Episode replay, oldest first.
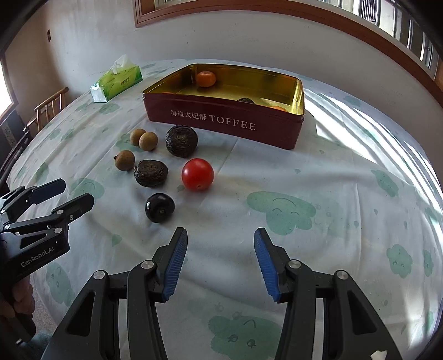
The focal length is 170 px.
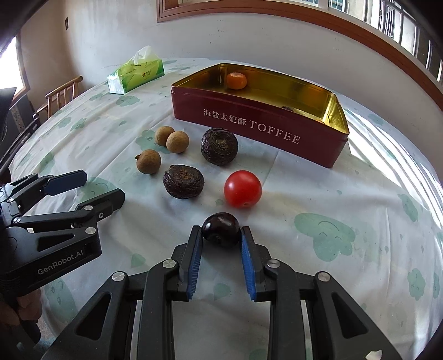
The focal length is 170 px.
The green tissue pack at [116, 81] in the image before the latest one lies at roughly 31.5 cm from the camera.
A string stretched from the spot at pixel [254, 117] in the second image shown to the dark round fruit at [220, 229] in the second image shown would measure 13.1 cm.
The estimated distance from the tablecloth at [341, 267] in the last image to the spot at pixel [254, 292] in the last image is 10.2 cm.
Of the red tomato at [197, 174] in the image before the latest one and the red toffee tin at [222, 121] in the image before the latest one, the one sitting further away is the red toffee tin.
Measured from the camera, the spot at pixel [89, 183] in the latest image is 15.6 cm away.
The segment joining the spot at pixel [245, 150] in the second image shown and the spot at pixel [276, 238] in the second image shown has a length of 10.5 cm.
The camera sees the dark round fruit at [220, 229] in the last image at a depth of 11.0 cm.
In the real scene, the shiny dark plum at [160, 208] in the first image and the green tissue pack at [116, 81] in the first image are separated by 40.9 cm, point to point.
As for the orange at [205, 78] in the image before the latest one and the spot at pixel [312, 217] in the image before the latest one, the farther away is the orange at [205, 78] in the image before the latest one.
